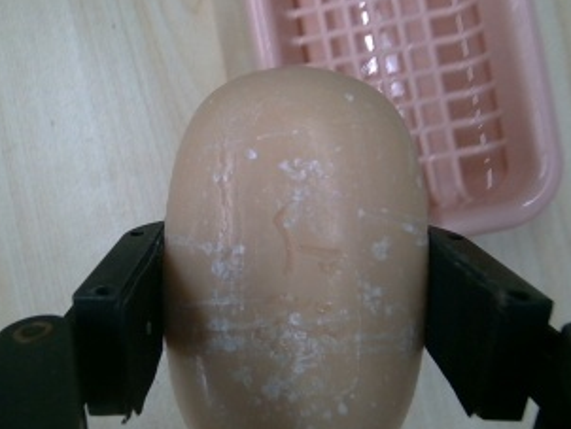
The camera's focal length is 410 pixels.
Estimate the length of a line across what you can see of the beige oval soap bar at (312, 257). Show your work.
Physical size ≈ 5.1 cm
Edge pixels: (165, 257), (426, 257)
Size in pixels = 426 − 165 = 261 px
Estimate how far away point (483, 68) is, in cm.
13.1
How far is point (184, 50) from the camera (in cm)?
15.9
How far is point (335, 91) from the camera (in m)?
0.08
